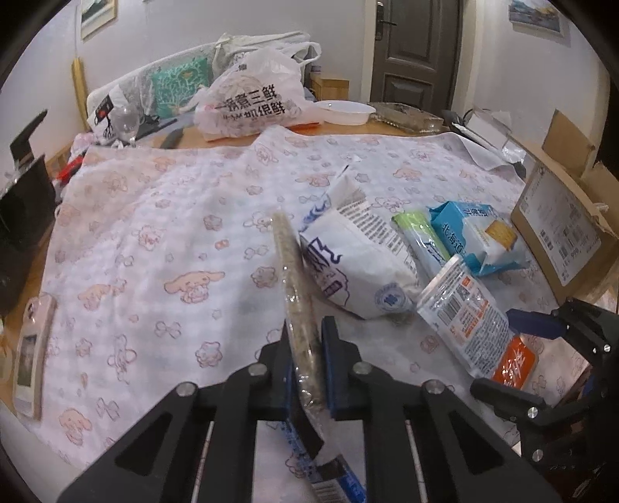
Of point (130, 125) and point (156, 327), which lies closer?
point (156, 327)

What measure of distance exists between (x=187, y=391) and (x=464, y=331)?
0.160 metres

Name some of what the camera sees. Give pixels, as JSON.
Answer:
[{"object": "clear grain-bar pack", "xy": [299, 310]}]

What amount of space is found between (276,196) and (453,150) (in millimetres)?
408

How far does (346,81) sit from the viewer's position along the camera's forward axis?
0.795 m

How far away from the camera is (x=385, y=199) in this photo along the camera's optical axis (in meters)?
0.255

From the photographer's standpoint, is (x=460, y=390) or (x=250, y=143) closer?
(x=460, y=390)

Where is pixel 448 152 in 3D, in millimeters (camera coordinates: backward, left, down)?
(-383, -284, -223)

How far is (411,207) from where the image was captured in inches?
9.60

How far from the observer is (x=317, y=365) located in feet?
0.285

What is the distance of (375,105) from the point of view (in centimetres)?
47.1

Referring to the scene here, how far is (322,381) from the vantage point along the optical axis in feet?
0.271

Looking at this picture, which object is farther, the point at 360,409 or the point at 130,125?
the point at 130,125

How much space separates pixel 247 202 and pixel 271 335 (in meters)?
0.156

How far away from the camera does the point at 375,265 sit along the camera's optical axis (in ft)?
0.463

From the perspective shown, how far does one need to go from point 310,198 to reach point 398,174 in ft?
0.469

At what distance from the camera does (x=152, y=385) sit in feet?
0.377

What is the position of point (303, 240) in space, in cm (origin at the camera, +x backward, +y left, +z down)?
(-14.4, 0.3, -1.3)
